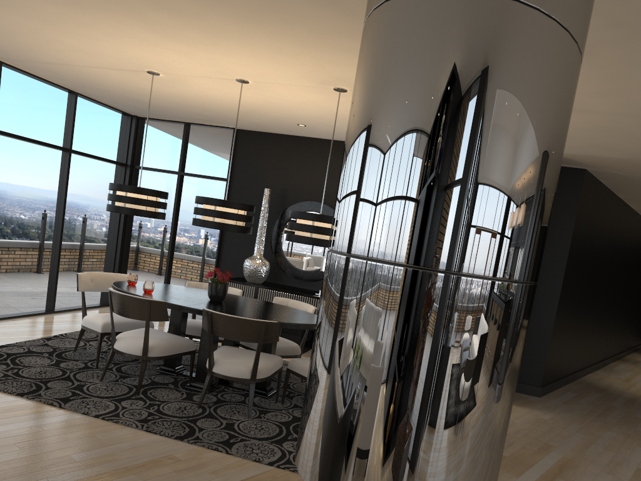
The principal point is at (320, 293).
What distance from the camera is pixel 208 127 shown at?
24.8ft

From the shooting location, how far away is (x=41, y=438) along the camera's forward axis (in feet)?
11.3

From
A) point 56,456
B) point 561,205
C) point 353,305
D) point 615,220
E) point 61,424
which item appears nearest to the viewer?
point 353,305

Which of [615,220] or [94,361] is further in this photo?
[615,220]

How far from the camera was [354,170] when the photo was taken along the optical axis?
1.34 metres

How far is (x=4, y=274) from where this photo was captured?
6.20 m

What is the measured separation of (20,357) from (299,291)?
319 centimetres

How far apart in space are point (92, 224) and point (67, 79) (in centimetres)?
201

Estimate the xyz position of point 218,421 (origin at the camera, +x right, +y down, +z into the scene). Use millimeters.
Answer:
(-768, 963, 4149)

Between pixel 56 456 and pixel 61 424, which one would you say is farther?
pixel 61 424

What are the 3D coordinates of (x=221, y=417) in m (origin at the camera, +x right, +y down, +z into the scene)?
(-0.76, 0.95, 4.25)

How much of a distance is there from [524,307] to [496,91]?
1.79 ft

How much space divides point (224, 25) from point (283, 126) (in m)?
3.22

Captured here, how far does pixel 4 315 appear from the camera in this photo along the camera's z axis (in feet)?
20.7

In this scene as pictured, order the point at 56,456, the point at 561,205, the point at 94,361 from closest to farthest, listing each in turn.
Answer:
1. the point at 56,456
2. the point at 94,361
3. the point at 561,205

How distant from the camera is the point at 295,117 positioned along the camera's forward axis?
20.0ft

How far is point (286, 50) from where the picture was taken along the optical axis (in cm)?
384

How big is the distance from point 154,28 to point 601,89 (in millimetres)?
3028

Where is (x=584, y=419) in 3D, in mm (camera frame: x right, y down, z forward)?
(2845, 1360, 5945)

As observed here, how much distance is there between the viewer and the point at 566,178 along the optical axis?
21.1 ft

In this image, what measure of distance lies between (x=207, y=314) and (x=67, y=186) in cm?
367

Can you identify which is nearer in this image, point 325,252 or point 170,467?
point 170,467

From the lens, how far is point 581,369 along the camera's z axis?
832 centimetres
